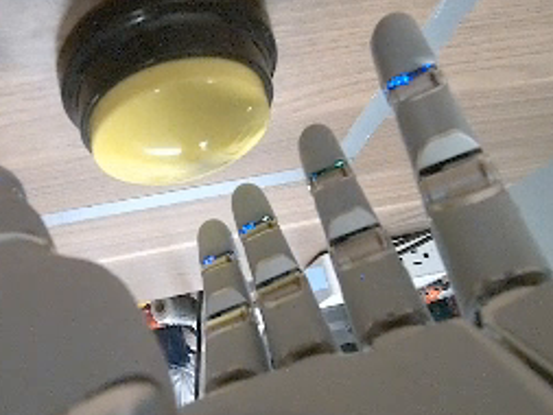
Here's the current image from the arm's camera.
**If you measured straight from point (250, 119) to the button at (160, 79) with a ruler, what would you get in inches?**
1.6 inches.

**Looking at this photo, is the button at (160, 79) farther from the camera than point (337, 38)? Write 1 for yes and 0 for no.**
0

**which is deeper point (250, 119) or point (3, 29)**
Point (250, 119).

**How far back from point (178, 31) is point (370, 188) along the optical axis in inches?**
9.5 inches.

